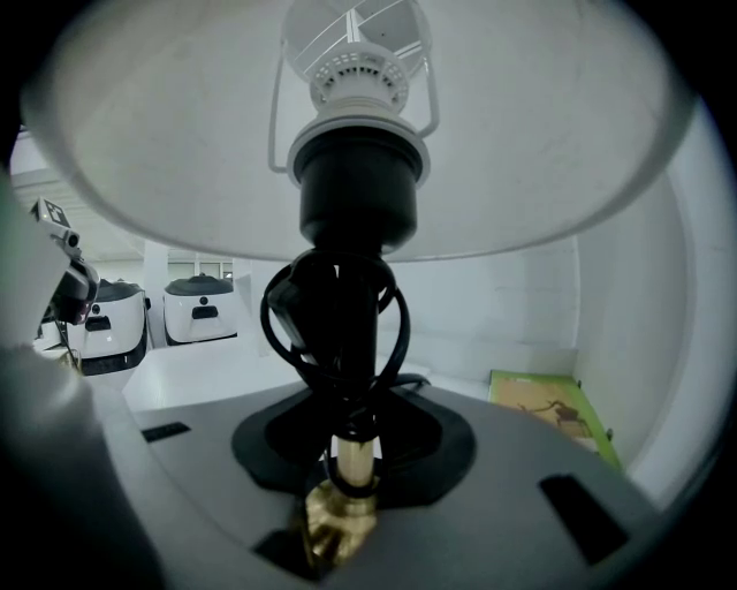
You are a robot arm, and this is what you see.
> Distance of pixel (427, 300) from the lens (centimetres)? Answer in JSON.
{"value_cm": 37.8}
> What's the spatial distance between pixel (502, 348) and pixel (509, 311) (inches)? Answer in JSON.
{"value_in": 2.8}
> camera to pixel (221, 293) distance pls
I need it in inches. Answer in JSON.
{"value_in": 36.9}
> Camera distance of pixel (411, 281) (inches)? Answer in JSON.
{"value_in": 15.9}
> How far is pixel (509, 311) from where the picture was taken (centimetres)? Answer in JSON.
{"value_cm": 27.6}
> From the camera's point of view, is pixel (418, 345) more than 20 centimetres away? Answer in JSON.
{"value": true}
